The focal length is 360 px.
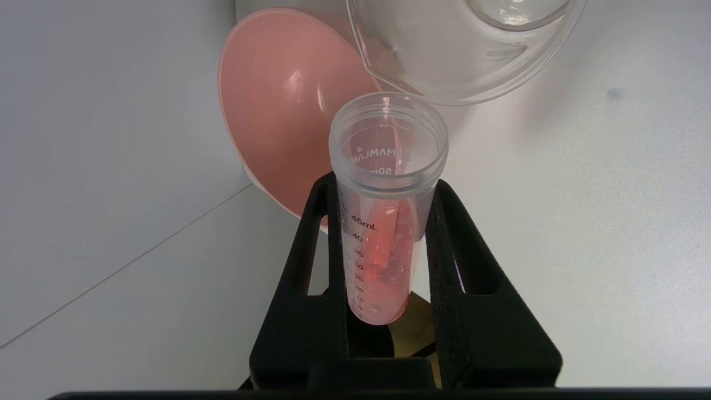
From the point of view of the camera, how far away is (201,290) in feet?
1.494

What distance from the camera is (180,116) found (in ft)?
1.040

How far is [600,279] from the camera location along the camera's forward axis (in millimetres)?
250

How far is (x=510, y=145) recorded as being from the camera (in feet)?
0.777

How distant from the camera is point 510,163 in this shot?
0.800 ft

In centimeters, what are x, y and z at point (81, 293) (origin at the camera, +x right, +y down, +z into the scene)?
(-23.8, 8.4, 31.2)

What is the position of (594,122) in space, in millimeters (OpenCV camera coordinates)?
(138, -43, 202)

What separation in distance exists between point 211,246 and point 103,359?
0.154 meters

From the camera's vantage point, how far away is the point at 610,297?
9.95 inches

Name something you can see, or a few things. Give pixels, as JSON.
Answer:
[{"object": "clear beaker", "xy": [461, 60]}]

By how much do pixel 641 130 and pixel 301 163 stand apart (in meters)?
0.227

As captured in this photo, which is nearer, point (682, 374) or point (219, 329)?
point (682, 374)

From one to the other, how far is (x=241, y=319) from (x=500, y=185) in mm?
484

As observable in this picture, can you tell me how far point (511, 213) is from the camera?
0.263 m

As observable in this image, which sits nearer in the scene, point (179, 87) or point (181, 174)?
point (179, 87)

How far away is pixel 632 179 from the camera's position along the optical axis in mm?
207

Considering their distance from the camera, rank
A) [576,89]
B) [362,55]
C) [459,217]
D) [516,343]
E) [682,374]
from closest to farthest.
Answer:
1. [516,343]
2. [459,217]
3. [362,55]
4. [576,89]
5. [682,374]

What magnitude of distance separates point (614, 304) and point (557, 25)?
196 millimetres
